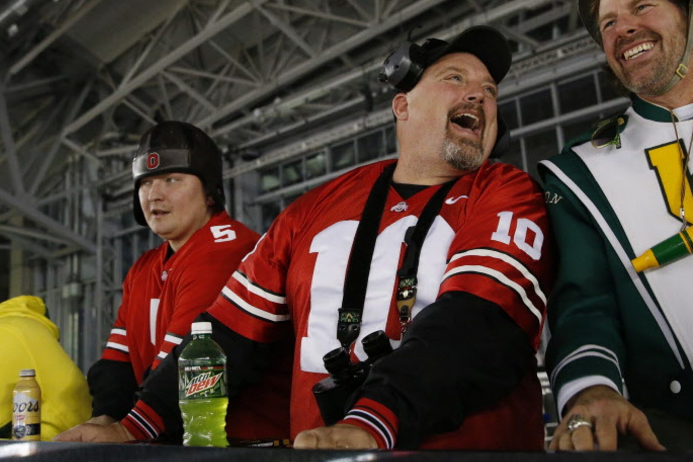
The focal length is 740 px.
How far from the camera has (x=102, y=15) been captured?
10.2 m

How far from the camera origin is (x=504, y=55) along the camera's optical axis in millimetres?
2044

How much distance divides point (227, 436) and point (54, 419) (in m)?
0.74

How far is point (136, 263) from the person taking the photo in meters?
3.00

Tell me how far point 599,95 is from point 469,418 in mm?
7426

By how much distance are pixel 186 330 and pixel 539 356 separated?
5960 millimetres

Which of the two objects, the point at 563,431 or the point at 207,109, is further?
the point at 207,109

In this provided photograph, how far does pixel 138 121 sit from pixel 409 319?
12285mm

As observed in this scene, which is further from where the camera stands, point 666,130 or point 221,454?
point 666,130

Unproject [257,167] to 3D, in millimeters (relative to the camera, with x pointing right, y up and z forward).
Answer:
(-1315, 943, 10952)

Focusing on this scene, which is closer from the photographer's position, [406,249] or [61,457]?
[61,457]

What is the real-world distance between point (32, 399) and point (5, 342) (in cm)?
43

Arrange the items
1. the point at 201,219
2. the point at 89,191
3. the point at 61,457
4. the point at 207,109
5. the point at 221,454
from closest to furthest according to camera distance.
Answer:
the point at 221,454
the point at 61,457
the point at 201,219
the point at 207,109
the point at 89,191

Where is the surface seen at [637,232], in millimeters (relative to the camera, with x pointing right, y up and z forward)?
(646, -3, 1621)

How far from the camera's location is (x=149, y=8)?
32.4 ft

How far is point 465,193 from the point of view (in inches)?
70.7

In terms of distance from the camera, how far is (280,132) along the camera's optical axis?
10.7m

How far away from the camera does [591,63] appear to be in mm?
7687

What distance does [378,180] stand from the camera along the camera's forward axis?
195 centimetres

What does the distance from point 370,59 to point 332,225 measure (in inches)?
327

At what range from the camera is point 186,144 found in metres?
2.81

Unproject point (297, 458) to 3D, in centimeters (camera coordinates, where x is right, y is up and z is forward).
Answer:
(-6, -29, 96)

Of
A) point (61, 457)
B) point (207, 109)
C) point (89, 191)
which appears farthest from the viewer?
point (89, 191)
